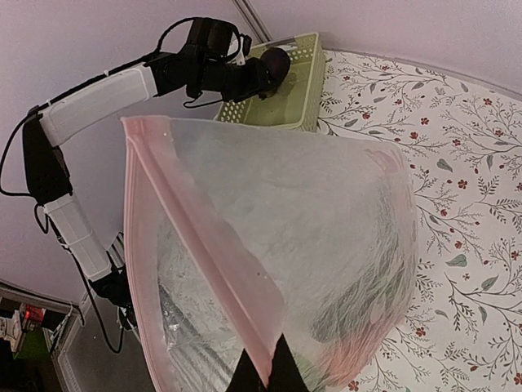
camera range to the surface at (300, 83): 62.2 cm.
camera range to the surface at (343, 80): 57.6 cm.
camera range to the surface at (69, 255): 63.1 cm.
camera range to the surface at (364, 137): 49.0 cm.
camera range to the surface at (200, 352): 11.3 cm.
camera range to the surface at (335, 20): 56.5 cm.
